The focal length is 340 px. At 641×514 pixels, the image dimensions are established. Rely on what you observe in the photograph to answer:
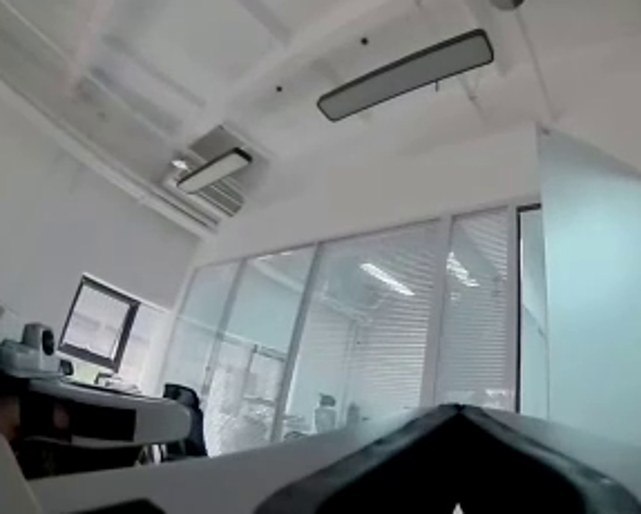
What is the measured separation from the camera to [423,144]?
2458mm

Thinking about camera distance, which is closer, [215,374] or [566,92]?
[566,92]

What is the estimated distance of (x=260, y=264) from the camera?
3.361 meters

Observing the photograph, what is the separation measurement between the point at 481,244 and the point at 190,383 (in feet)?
10.079

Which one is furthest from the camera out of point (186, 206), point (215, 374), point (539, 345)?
point (186, 206)

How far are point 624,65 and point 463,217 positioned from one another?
1588 millimetres

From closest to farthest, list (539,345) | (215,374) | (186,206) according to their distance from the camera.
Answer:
(539,345), (215,374), (186,206)

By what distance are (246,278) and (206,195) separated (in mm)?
1413

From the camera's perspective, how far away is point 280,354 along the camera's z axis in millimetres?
2602

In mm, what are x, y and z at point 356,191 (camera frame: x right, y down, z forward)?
(273, -536, 2773)

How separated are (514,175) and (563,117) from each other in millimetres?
541

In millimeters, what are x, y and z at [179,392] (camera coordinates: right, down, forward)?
(-1117, 1002, 2663)

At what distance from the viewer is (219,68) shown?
304.7 centimetres

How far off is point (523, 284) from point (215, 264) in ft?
11.245

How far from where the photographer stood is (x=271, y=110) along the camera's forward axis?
3.431 metres

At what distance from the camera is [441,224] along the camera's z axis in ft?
6.541

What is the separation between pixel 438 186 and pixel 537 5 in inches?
58.65

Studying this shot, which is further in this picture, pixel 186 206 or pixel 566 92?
pixel 186 206

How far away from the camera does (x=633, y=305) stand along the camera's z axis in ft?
2.639

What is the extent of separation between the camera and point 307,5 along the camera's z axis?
225.2cm

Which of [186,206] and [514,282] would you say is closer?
[514,282]

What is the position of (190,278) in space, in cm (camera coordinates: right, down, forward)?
(-162.0, 26.3, 448.8)

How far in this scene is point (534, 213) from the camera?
156.6 cm
